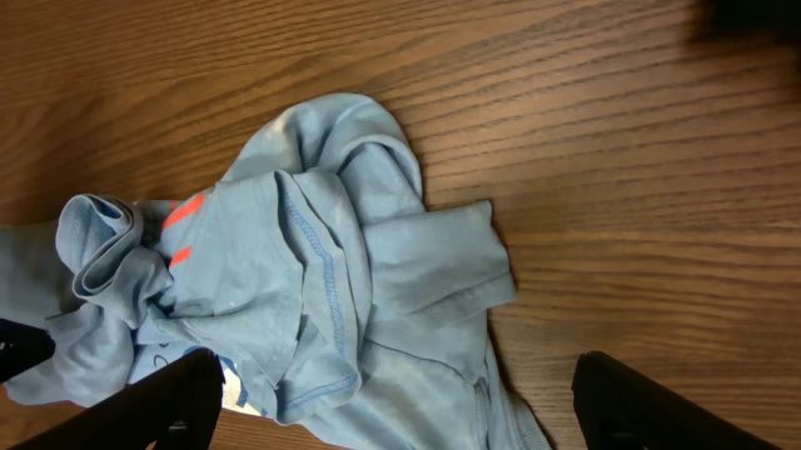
**Question:** how far ahead of the gripper tips is the fabric at (298,273) along its axis
[centimeters]
**Answer:** ~13.2 cm

**Question:** Tell me the sideways distance I'd have to cover to line up with the fabric at (298,273). [centimeters]
**Answer:** left 5.8 cm

